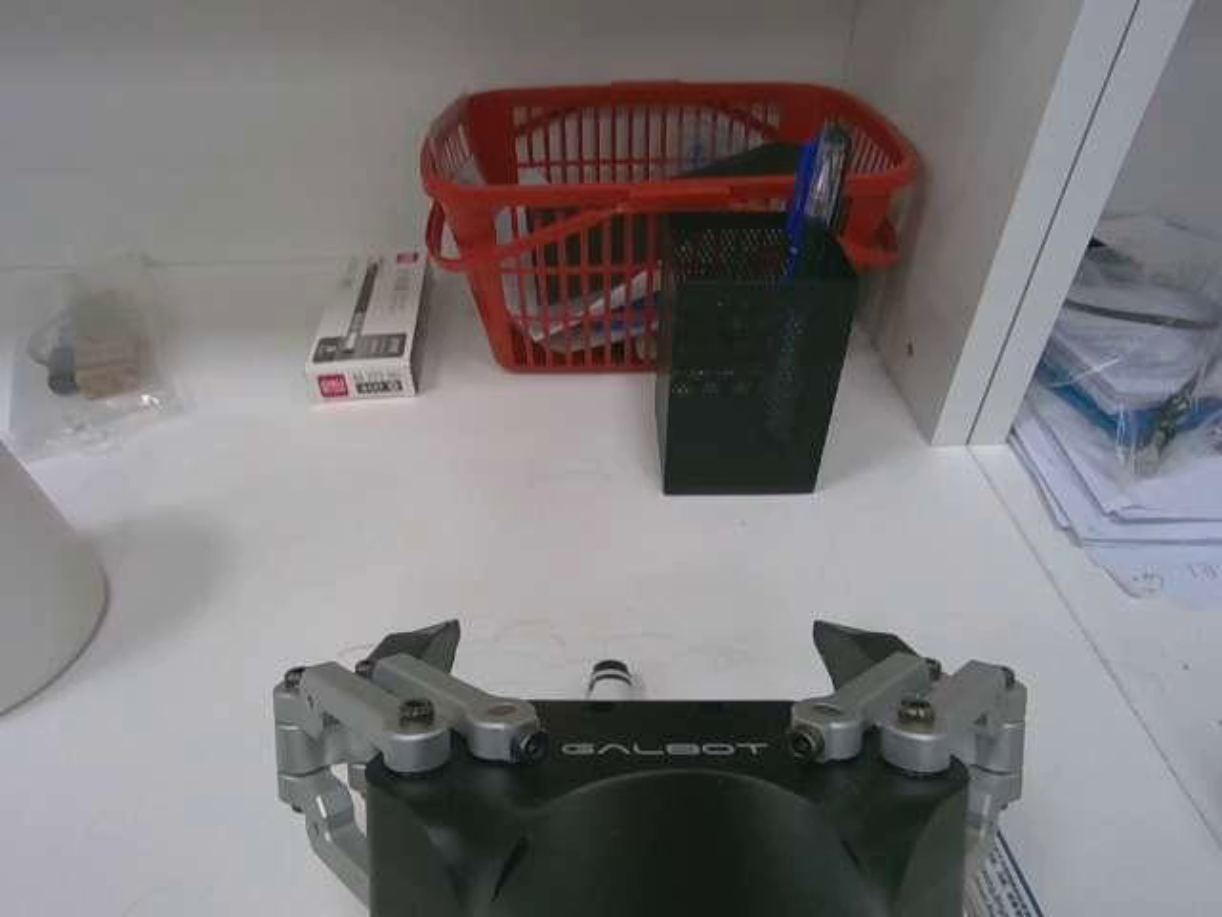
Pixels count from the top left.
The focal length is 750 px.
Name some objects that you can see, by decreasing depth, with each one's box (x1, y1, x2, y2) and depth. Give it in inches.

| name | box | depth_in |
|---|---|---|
| white pen box | [306, 252, 430, 403] | 16.5 |
| clear plastic bag | [10, 256, 181, 458] | 16.2 |
| clear plastic bag | [1037, 216, 1222, 476] | 14.1 |
| red plastic basket | [422, 82, 918, 371] | 13.5 |
| white paper stack | [1012, 384, 1222, 604] | 12.7 |
| blue pen | [785, 139, 819, 279] | 12.4 |
| black mesh pen holder | [655, 212, 857, 495] | 11.9 |
| white cylindrical object | [586, 659, 640, 701] | 10.4 |

